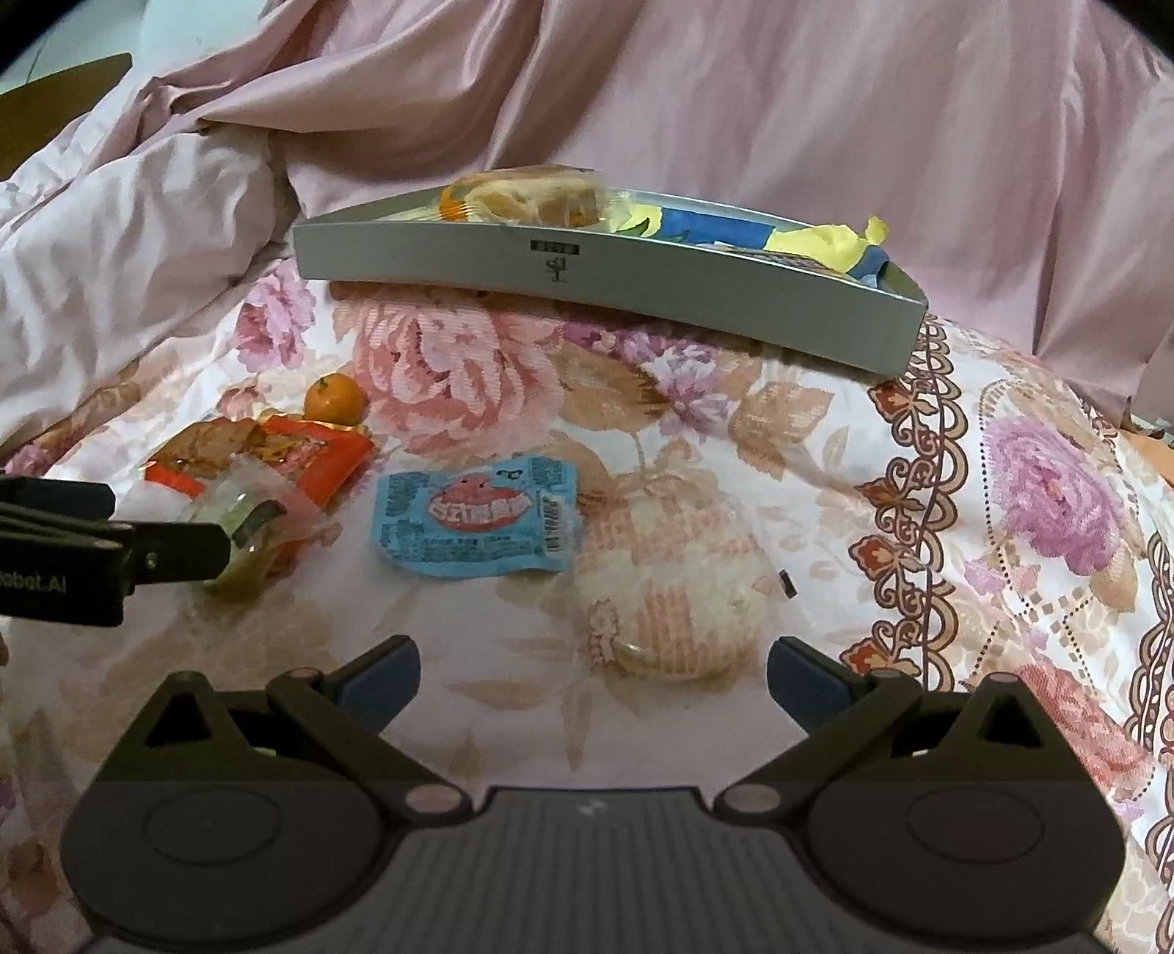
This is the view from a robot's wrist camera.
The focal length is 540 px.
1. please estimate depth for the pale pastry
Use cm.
About 18.8 centimetres
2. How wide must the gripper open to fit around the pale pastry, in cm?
About 7.2 centimetres
